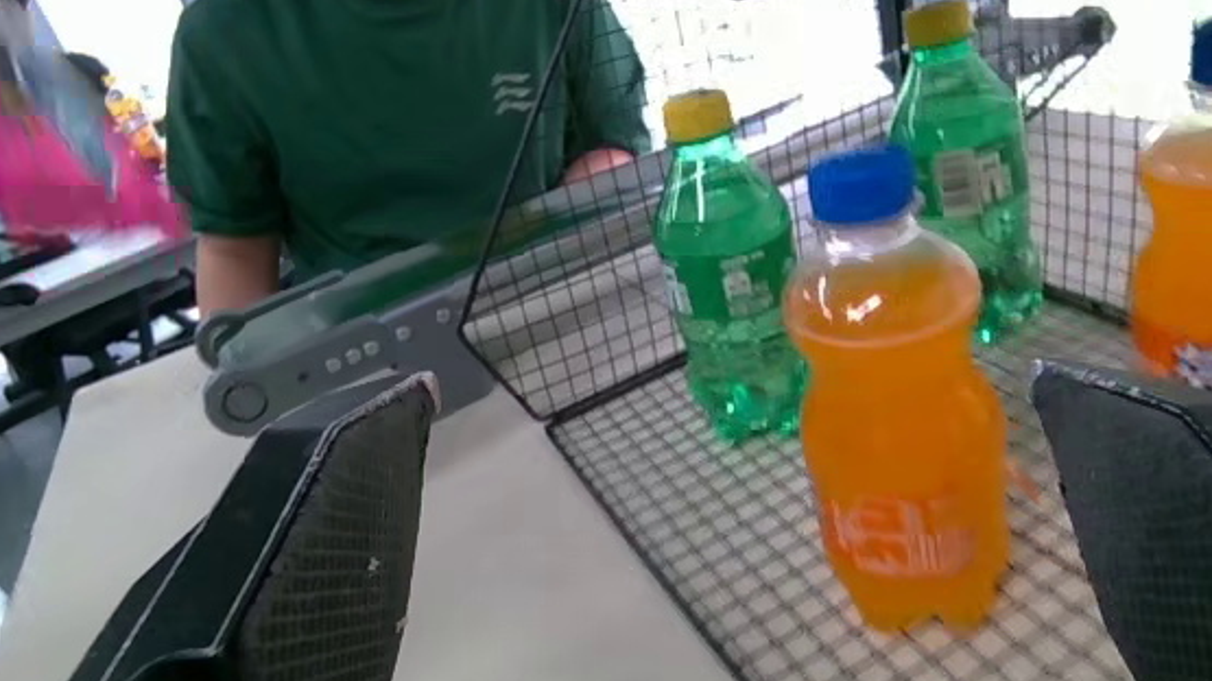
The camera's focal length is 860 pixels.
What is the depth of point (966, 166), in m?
0.393
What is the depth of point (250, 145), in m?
0.853
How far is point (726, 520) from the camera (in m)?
0.367
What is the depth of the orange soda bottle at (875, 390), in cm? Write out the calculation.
Actual span ≈ 5.5 cm
Edge pixels: (803, 400), (985, 377)
Span in pixels = √((985 - 803)² + (400 - 377)²) = 183 px
Depth = focal length × actual span / span in pixels = 860 × 5.5 / 183 = 25.8 cm
